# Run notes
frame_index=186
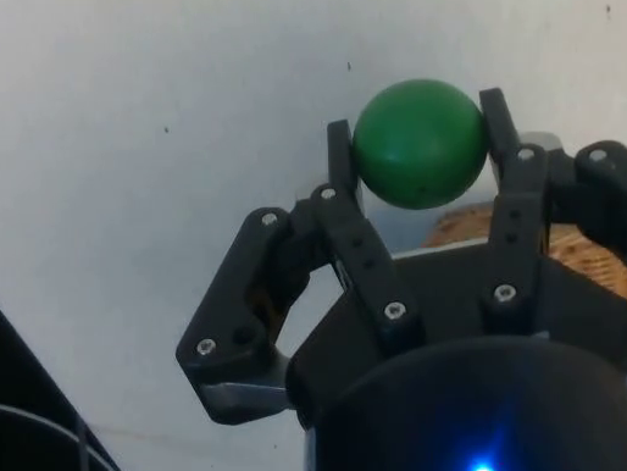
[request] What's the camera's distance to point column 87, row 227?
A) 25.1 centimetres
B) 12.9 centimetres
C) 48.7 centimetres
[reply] C
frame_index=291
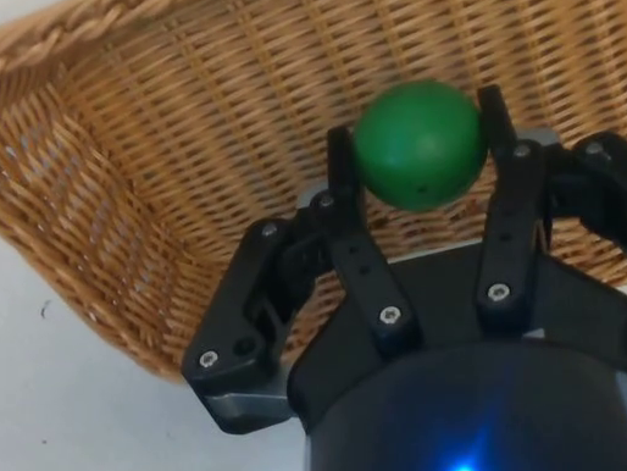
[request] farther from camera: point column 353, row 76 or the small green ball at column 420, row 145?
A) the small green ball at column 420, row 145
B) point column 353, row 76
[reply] B
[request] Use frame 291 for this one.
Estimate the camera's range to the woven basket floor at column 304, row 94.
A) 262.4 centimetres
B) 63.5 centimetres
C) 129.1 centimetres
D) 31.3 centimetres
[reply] D
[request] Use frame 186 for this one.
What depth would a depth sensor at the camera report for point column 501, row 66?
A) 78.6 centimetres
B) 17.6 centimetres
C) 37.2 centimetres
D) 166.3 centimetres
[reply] C
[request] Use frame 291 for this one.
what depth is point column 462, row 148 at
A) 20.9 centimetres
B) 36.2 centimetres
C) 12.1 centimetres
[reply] A
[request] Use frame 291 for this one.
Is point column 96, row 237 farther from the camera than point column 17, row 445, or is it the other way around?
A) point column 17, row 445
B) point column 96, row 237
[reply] A
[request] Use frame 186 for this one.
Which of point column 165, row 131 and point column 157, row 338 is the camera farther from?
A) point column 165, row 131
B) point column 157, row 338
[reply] B
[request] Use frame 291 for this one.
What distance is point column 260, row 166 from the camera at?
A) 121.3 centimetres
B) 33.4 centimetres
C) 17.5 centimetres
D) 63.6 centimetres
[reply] B
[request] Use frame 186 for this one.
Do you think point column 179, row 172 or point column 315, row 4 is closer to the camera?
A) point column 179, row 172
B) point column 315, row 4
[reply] B
